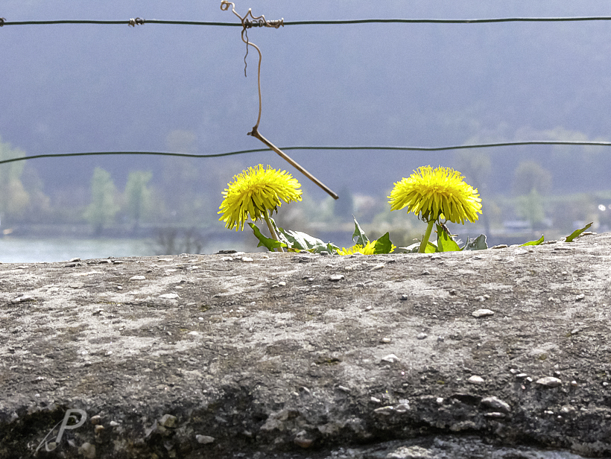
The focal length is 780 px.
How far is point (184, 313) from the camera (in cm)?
27.6
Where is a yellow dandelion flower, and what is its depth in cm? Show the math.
Position in the image: (437, 195)
Endpoints: (393, 188), (480, 203)
Apparent span = sqrt((480 - 393)**2 + (203 - 188)**2) = 88 px
Actual span ~ 3.7 cm
Depth = focal length * actual span / apparent span = 780 * 3.7 / 88 = 32.8 cm
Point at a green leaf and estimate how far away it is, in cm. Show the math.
Position in the image: (305, 241)
Endpoints: (276, 231), (337, 249)
Apparent span = sqrt((337 - 276)**2 + (249 - 231)**2) = 64 px
Actual span ~ 3.0 cm
Depth = focal length * actual span / apparent span = 780 * 3.0 / 64 = 36.6 cm
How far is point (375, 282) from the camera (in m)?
0.286
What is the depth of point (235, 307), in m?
0.278
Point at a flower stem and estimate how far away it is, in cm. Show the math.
Position in the image: (272, 229)
Endpoints: (264, 211), (282, 251)
Apparent span = sqrt((282 - 264)**2 + (251 - 211)**2) = 44 px
Actual span ~ 2.0 cm
Depth = focal length * actual span / apparent span = 780 * 2.0 / 44 = 35.5 cm
